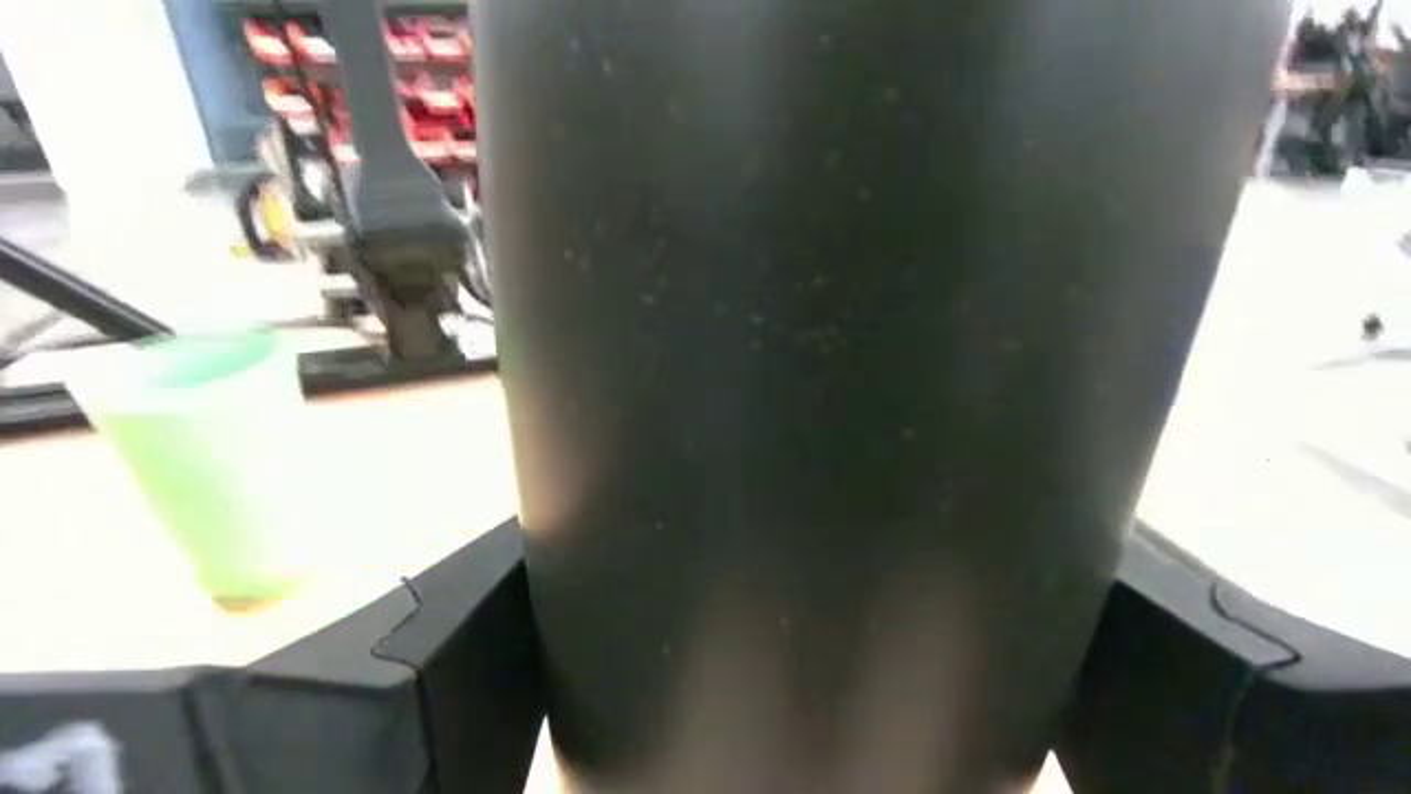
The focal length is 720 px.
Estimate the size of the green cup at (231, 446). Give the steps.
Physical size ≈ 12.9 cm
Opposite edges: (159, 340), (305, 556)
Apparent size = √((305 - 159)² + (556 - 340)²) = 261 px
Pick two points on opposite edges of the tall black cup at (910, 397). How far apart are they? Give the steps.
Physical size ≈ 5.8 cm
Opposite edges: (510, 397), (1171, 397)
Apparent size = 1171 - 510 = 661 px
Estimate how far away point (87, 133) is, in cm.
426.8
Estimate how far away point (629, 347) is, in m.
0.055
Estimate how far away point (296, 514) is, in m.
0.360
